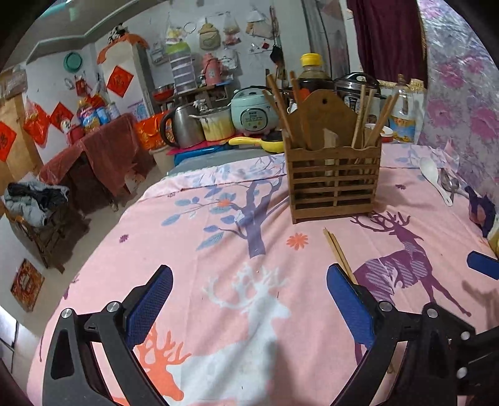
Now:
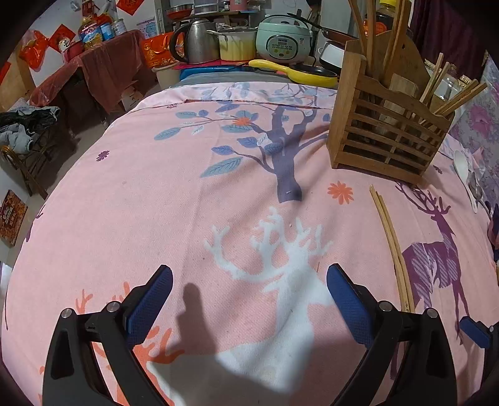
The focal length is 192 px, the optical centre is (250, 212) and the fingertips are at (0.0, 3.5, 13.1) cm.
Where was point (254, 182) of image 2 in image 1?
[233, 247]
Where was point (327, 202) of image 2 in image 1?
[285, 251]
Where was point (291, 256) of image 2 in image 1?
[258, 290]
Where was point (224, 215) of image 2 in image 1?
[213, 271]
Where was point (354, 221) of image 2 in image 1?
[308, 259]
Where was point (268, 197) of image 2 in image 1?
[242, 256]
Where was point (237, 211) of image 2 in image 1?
[222, 267]
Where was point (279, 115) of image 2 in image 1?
[252, 191]
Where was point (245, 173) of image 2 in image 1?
[226, 243]
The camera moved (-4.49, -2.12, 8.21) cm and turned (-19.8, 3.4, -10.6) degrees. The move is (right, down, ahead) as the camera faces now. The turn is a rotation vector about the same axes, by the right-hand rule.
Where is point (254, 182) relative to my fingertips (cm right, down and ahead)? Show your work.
In image 1: (233, 247)
Lens distortion: small
Corrected for the turn = (233, 247) rotated by (19.8, -3.4, 10.6) degrees = (221, 175)
Disparity in x = 221 − 254 = -33 px
Pixels from centre = 221 − 250 = -29 px
Depth = (focal length × move right − pixels from centre × move ahead) / disparity = (192 × (-4.49) − (-29) × 8.21) / (-33) = (-862.08 − (-238.09)) / (-33) = -623.99 / (-33) = 18.9 cm
Right of the camera = (x − centre x) × depth / focal length = (254 − 250) × 18.9 / 192 = 0.4 cm
Down from the camera = (y − centre y) × depth / focal length = (182 − 212) × 18.9 / 192 = -3.0 cm
Offset = (right, down, depth) − fingertips = (0.4, -3.0, 18.9) − (0.0, 3.5, 13.1) = (0.4, -6.5, 5.8) cm
Between the fingers? no
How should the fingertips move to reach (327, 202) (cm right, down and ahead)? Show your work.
In image 1: (285, 251)
Lens distortion: small
Corrected for the turn = (285, 251) rotated by (19.8, -3.4, 10.6) degrees = (271, 189)
Disparity in x = 271 − 327 = -56 px
Pixels from centre = 271 − 250 = 21 px
Depth = (focal length × move right − pixels from centre × move ahead) / disparity = (192 × (-4.49) − 21 × 8.21) / (-56) = (-862.08 − 172.41) / (-56) = -1034.49 / (-56) = 18.5 cm
Right of the camera ≈ 7.8 cm
Down from the camera ≈ -1.0 cm
Offset = (right, down, depth) − fingertips = (7.8, -1.0, 18.5) − (0.0, 3.5, 13.1) = (7.8, -4.5, 5.4) cm
Between the fingers? no
